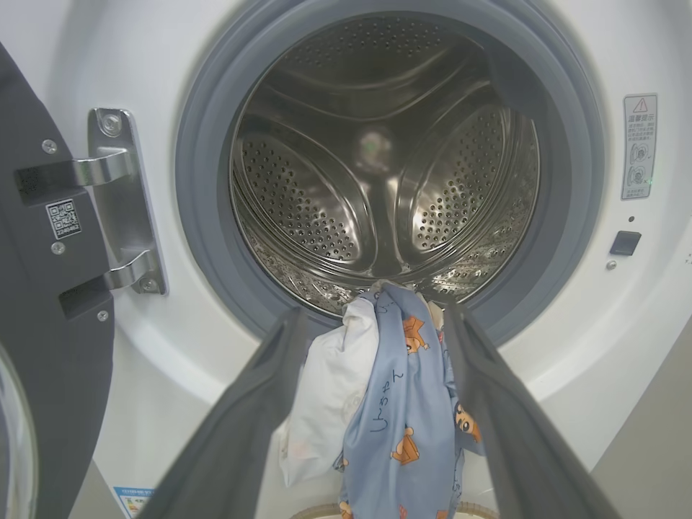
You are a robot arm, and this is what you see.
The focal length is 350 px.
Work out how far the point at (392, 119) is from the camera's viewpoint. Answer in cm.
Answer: It's roughly 56.4 cm from the lens.
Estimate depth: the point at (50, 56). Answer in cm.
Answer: 22.2 cm, roughly.
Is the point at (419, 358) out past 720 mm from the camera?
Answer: No.
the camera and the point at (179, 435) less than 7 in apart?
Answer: No.
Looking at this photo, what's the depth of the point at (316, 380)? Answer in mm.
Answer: Roughly 297 mm from the viewpoint.
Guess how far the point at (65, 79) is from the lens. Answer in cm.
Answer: The depth is 23.2 cm.
